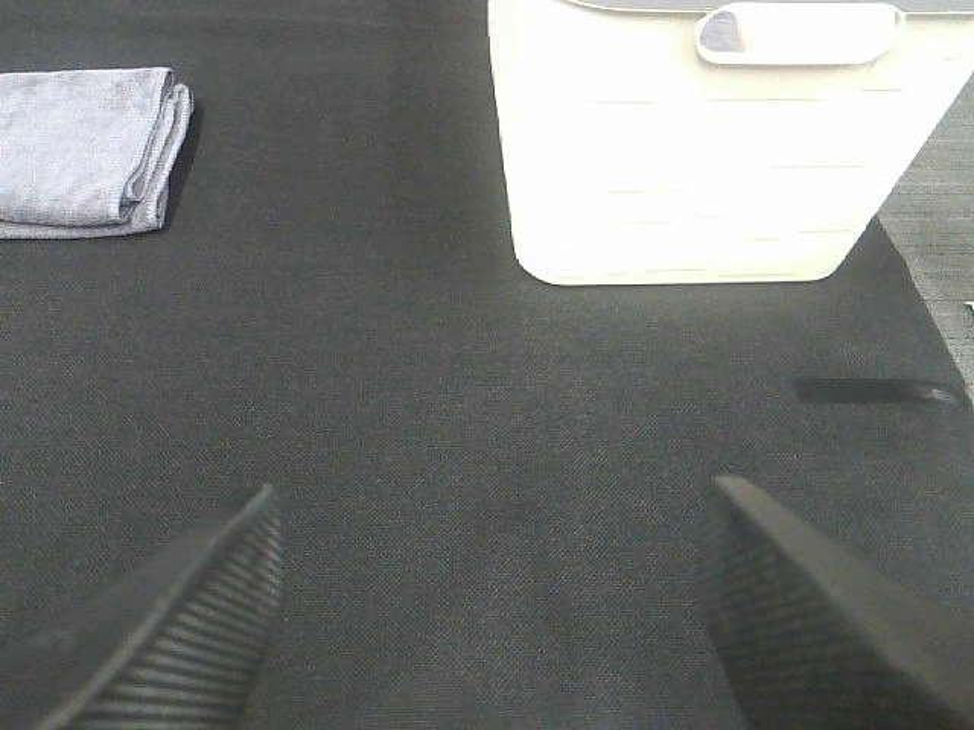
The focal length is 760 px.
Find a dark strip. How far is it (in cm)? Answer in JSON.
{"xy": [881, 390], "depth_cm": 44.3}
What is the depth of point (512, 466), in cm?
40.3
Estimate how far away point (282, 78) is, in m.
0.623
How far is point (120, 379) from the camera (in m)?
0.428
